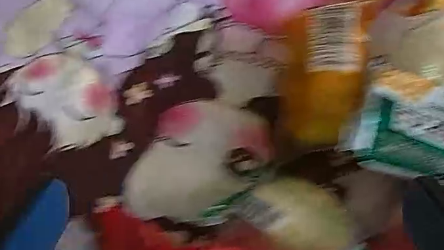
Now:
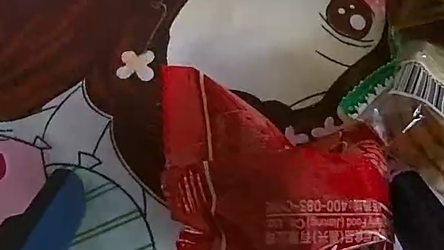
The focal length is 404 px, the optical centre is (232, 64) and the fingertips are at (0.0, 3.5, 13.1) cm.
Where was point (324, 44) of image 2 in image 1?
[224, 183]
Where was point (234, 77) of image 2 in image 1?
[161, 209]
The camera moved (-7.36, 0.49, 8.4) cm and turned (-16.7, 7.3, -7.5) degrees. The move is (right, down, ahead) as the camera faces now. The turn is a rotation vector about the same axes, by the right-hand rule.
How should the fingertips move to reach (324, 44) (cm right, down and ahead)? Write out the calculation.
In image 1: (224, 183)
Lens distortion: small
With the camera's turn undone = (224, 183) rotated by (16.7, -7.3, 7.5) degrees = (166, 58)
Parallax in x = 166 - 324 = -158 px
Pixels from centre = 166 - 232 = -66 px
Depth = (focal length × move right - pixels from centre × move ahead) / parallax = (404 × (-7.36) - (-66) × 8.4) / (-158) = (-2973.44 - (-554.4)) / (-158) = -2419.04 / (-158) = 15.3 cm
Right of the camera = (x - centre x) × depth / focal length = (324 - 232) × 15.3 / 404 = 3.5 cm
Down from the camera = (y - centre y) × depth / focal length = (44 - 64) × 15.3 / 404 = -0.8 cm
From the fingertips = (right, down, depth) - fingertips = (3.5, -0.8, 15.3) - (0.0, 3.5, 13.1) = (3.5, -4.3, 2.2) cm
If I closed now, would that point be between the fingertips? no
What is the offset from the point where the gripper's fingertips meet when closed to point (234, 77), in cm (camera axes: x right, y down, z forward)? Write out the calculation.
In image 1: (161, 209)
Lens distortion: significant, but it mostly cancels in the depth
With the camera's turn undone = (161, 209) rotated by (16.7, -7.3, 7.5) degrees = (101, 75)
Parallax in x = 101 - 234 = -133 px
Pixels from centre = 101 - 232 = -131 px
Depth = (focal length × move right - pixels from centre × move ahead) / parallax = (404 × (-7.36) - (-131) × 8.4) / (-133) = (-2973.44 - (-1100.4)) / (-133) = -1873.04 / (-133) = 14.1 cm
Right of the camera = (x - centre x) × depth / focal length = (234 - 232) × 14.1 / 404 = 0.1 cm
Down from the camera = (y - centre y) × depth / focal length = (77 - 64) × 14.1 / 404 = 0.5 cm
From the fingertips = (right, down, depth) - fingertips = (0.1, 0.5, 14.1) - (0.0, 3.5, 13.1) = (0.1, -3.0, 1.0) cm
If I closed now, would that point be between the fingertips? no
